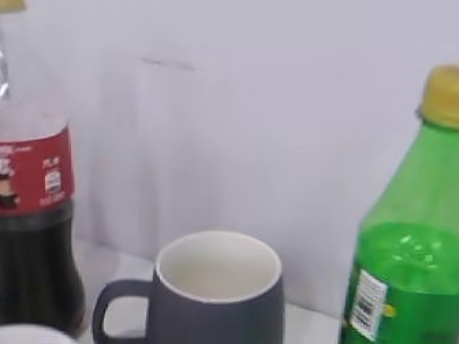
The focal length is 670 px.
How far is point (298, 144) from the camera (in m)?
0.458
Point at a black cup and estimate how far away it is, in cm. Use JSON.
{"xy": [211, 343], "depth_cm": 38.8}
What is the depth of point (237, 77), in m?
0.450
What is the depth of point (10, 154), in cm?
36.2
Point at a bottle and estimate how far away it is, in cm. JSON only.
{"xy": [424, 238], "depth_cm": 28.6}
